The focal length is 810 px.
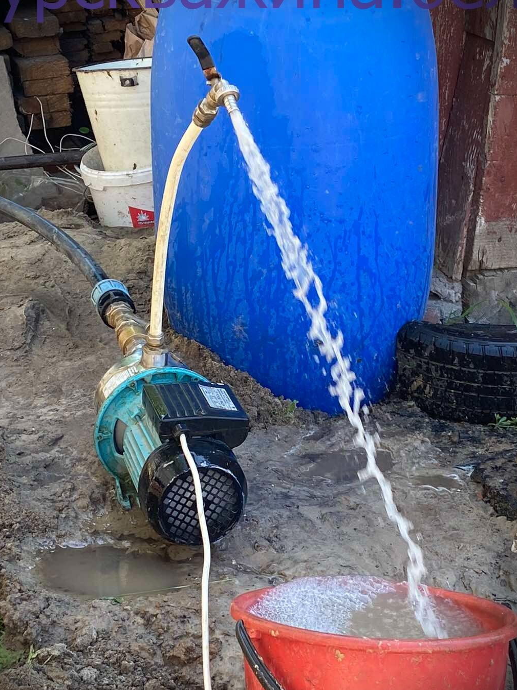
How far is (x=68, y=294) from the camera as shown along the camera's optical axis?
2974 millimetres

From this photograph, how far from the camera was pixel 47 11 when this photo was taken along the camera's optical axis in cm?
456

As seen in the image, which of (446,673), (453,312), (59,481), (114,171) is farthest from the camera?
(114,171)

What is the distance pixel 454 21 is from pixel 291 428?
1.48 metres

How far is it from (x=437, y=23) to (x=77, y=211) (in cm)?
190

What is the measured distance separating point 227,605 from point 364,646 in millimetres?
645

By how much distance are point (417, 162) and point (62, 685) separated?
1.63m

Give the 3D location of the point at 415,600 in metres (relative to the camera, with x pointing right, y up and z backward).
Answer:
(0.25, -0.41, -1.30)

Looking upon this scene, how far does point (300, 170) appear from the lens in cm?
221

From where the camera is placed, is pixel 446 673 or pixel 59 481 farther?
pixel 59 481

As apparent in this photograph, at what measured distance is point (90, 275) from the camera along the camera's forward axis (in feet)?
7.66

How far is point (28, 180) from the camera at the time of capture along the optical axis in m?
4.26

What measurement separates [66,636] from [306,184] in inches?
51.0

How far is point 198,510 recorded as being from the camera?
5.22 ft

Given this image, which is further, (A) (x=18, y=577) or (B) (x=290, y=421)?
(B) (x=290, y=421)

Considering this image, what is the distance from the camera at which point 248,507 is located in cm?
200

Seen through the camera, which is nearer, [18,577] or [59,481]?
[18,577]

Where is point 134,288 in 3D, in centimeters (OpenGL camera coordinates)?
(-46, 21, -300)

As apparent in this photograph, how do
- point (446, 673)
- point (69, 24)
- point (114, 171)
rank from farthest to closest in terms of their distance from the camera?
point (69, 24)
point (114, 171)
point (446, 673)

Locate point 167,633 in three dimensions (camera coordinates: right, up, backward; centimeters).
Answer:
(-18, -57, -159)

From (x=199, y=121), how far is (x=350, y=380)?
3.55ft

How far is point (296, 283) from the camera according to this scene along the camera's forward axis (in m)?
2.34

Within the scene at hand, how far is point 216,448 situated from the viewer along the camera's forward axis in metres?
1.73
